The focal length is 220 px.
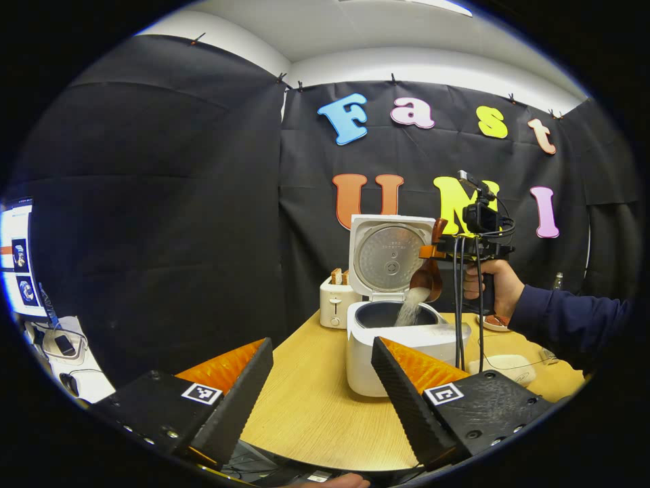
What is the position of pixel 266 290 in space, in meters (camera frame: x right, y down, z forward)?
(-0.261, 0.233, 0.914)

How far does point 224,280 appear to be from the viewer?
2.489 feet

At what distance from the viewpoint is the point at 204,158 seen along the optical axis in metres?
0.654

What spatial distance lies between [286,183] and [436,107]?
92.2 centimetres

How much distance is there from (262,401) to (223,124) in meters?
1.021

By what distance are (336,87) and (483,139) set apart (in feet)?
2.795

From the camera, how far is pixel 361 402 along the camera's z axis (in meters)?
0.304

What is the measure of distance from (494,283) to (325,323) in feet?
1.729

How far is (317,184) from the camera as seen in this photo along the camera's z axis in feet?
3.146

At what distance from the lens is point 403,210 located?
89.8cm

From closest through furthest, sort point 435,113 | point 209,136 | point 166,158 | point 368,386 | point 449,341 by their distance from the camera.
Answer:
point 449,341 → point 368,386 → point 166,158 → point 209,136 → point 435,113

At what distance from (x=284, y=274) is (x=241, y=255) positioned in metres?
0.256

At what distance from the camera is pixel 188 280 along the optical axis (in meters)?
0.645

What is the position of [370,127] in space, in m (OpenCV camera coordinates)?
(0.216, -0.649, 0.903)

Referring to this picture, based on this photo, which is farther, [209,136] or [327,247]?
[327,247]

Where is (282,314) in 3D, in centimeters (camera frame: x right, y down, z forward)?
(-20.9, 39.1, 98.9)

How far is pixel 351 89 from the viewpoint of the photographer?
0.895m

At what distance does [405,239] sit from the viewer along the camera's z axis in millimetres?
502

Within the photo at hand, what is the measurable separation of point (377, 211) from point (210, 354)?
1002 mm

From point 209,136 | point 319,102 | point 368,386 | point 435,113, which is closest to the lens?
point 368,386

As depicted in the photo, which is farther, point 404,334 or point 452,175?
point 452,175

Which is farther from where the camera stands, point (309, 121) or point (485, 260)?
point (309, 121)

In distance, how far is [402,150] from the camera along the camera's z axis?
0.881 m
